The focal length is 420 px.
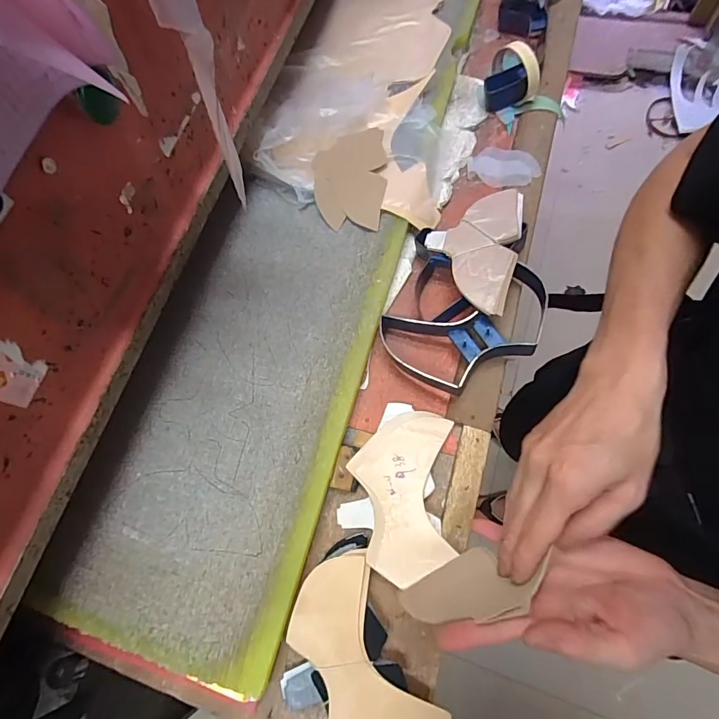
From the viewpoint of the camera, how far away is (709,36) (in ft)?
6.303

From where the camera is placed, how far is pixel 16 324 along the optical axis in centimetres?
33.5

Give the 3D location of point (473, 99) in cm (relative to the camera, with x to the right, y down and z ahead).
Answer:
(18.5, -42.1, 68.4)

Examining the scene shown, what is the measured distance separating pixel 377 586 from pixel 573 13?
0.968 m

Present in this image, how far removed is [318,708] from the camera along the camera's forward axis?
42.0 cm

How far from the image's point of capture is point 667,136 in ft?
5.979

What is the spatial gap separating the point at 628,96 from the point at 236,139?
84.30 inches

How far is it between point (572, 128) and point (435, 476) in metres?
1.995

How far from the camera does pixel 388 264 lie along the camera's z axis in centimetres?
55.5

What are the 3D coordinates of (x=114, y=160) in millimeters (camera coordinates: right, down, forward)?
(-222, -180, 384)

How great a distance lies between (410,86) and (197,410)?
1.912ft

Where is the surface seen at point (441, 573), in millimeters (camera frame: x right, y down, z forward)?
(70, 183, 361)

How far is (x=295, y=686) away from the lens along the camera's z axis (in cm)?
42.5

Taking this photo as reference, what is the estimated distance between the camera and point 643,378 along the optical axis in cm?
29.5

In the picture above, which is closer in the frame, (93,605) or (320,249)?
(93,605)

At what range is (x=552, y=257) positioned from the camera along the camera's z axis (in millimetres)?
1619

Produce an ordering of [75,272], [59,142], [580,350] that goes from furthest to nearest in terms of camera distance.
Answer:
[580,350] → [75,272] → [59,142]

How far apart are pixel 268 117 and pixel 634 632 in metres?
0.717

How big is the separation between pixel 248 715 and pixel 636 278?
0.551 m

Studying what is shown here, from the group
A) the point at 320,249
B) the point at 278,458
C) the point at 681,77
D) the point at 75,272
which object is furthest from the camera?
the point at 681,77

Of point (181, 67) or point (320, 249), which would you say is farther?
point (320, 249)

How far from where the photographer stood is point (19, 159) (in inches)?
12.15

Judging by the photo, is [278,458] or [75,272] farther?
[278,458]
